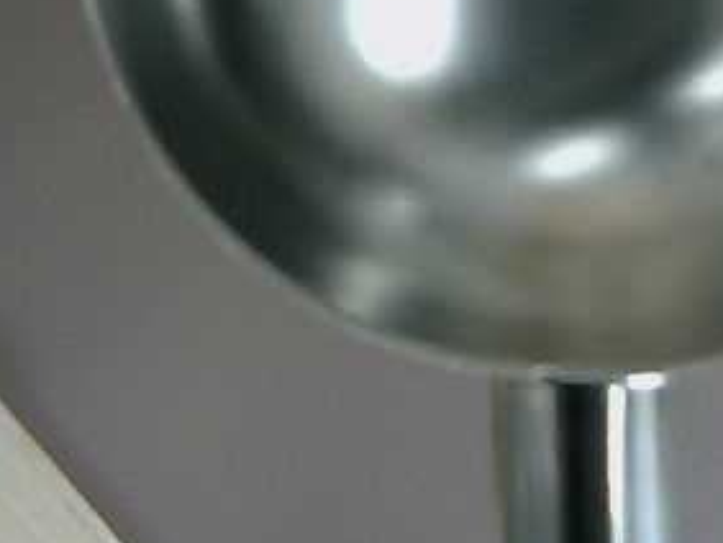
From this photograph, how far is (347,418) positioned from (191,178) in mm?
269

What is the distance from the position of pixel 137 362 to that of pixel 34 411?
0.036 m

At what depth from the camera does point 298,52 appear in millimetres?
111

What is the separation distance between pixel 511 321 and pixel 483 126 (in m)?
0.018

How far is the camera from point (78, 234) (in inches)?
14.04

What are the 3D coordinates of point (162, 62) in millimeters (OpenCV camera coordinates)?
(-19, -20, 114)

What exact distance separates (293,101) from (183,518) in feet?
0.979

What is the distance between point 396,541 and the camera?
1.283 ft

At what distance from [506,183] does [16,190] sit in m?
0.272

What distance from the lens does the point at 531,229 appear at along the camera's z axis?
10.3 centimetres

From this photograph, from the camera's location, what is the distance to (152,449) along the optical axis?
38.1 centimetres

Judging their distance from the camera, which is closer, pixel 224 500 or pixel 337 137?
pixel 337 137

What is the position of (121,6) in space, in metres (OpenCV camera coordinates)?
(-0.023, -0.026, 0.116)

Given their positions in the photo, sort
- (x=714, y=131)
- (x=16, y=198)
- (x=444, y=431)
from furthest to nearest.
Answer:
(x=444, y=431), (x=16, y=198), (x=714, y=131)

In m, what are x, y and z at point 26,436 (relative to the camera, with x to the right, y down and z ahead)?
(-0.101, 0.050, 0.379)

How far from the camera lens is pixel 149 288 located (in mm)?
362

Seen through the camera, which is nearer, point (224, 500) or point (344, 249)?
point (344, 249)

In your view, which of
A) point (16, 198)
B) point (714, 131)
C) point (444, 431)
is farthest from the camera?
point (444, 431)

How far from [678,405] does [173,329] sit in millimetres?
158

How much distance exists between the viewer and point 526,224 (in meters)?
0.103

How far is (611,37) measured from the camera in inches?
4.18

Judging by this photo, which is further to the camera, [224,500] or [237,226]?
[224,500]

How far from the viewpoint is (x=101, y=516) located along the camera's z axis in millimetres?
391
